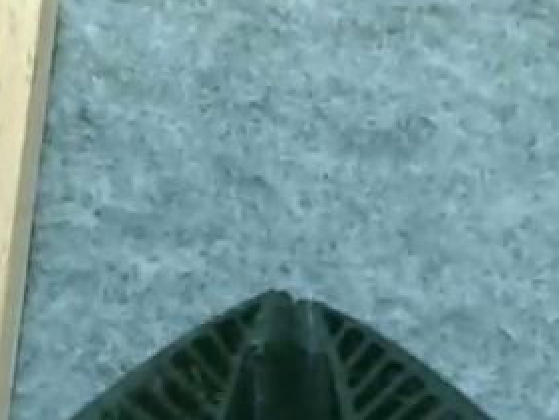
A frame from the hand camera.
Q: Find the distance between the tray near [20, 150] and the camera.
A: about 15.8 cm
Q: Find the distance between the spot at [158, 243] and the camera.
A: about 16.2 cm
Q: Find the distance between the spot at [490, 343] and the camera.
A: about 15.4 cm
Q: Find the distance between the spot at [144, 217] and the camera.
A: about 16.2 cm
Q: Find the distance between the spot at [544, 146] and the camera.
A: about 15.8 cm
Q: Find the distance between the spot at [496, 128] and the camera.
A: about 15.9 cm
